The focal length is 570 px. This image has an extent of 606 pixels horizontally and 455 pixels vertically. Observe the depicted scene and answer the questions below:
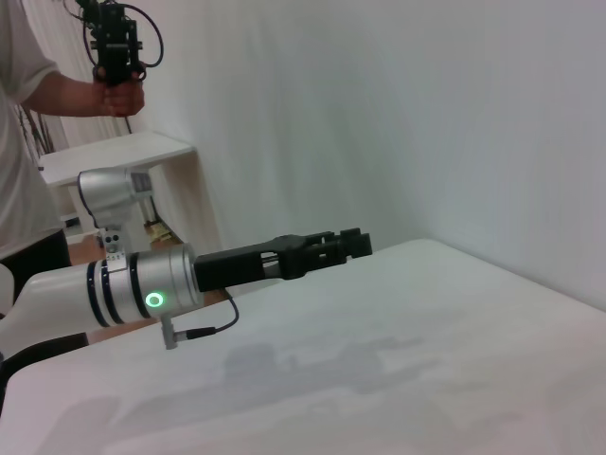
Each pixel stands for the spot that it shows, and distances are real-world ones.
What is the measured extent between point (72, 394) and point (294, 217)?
75.9 centimetres

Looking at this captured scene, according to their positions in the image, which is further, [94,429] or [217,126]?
[217,126]

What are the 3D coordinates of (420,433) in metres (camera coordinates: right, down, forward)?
(0.091, 0.167, 0.472)

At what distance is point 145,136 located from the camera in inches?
98.24

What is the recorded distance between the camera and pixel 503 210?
691mm

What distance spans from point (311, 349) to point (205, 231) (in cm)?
160.7

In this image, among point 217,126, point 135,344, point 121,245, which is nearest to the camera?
point 121,245

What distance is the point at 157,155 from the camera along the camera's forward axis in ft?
6.578

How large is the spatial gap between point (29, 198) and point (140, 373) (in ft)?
1.982

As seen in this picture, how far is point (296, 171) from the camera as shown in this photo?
1.210 m

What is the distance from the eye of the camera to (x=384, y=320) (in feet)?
2.145

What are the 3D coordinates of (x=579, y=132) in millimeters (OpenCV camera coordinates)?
(261, -94, 561)

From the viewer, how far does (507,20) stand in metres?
0.596

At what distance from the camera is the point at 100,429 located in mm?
548

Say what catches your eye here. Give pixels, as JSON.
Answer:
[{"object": "green ring light", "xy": [153, 300]}]

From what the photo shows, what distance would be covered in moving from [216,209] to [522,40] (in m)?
1.463

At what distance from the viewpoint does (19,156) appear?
3.480ft
